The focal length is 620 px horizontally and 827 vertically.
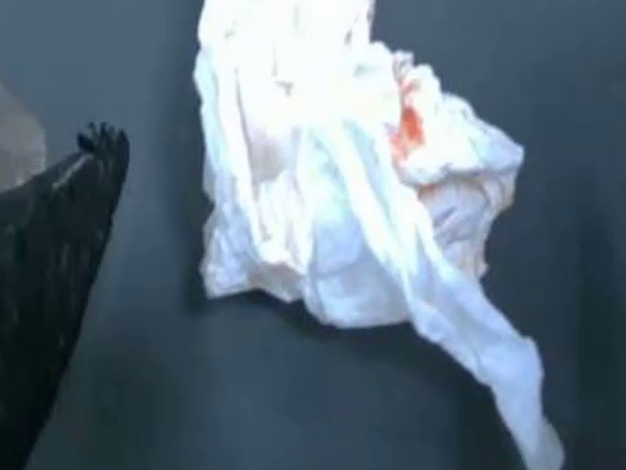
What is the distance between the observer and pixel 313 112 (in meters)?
0.096

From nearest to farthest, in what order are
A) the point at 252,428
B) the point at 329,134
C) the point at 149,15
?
the point at 329,134, the point at 252,428, the point at 149,15

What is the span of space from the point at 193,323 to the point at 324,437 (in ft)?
0.095

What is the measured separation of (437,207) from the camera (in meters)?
0.107

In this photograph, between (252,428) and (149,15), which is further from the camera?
(149,15)

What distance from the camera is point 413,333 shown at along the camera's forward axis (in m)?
0.120

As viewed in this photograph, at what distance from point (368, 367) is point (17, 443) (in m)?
0.060

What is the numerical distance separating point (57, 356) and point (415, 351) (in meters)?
0.063

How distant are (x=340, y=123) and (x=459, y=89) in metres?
0.058

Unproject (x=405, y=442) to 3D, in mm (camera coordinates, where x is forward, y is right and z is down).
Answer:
(114, 17, 28)

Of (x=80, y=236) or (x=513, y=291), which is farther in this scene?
(x=513, y=291)

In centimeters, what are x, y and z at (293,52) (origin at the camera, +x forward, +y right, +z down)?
(10.2, -0.3, -2.3)

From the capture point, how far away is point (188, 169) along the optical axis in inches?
5.13

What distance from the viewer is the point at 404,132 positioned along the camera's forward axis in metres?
0.106

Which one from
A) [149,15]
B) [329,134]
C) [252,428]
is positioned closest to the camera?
[329,134]

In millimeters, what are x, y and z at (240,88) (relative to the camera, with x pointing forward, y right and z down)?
(98, -12, -18)

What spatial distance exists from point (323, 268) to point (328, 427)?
0.026 m

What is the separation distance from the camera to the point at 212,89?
0.100 meters

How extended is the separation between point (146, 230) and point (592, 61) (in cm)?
10.7

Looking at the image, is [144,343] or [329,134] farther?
[144,343]

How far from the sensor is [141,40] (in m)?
0.142

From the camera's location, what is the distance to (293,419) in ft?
0.373

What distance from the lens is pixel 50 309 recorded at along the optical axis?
92 mm
